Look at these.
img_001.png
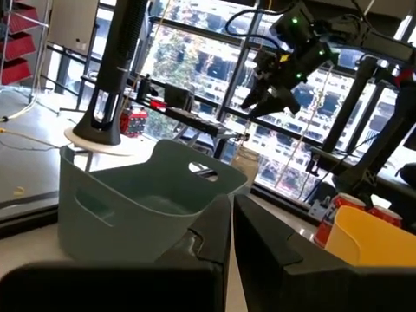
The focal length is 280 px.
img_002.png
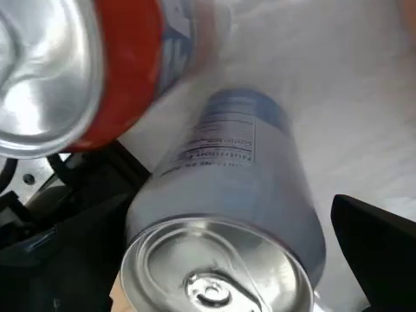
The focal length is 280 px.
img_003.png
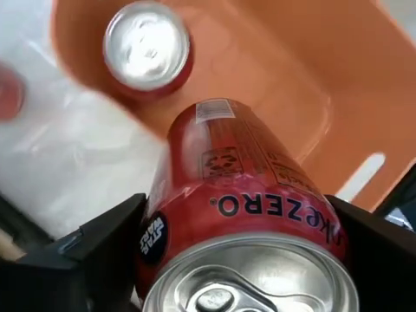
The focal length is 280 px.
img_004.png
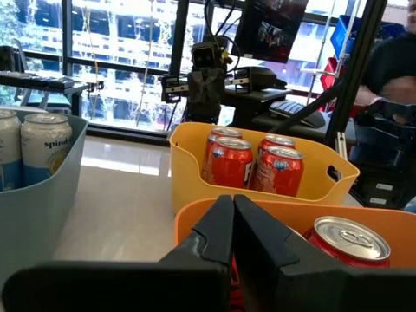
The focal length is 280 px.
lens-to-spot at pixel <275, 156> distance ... 0.41 m
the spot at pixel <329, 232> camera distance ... 0.23 m
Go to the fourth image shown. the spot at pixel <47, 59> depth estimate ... 3.01 m
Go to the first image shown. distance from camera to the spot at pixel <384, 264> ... 0.51 m
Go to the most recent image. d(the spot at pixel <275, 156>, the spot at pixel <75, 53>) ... 3.24 m
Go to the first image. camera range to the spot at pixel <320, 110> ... 3.23 m
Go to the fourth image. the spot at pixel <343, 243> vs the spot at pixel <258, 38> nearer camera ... the spot at pixel <343, 243>
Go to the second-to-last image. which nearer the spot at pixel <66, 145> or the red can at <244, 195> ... the red can at <244, 195>
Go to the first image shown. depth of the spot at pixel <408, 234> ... 0.50 m
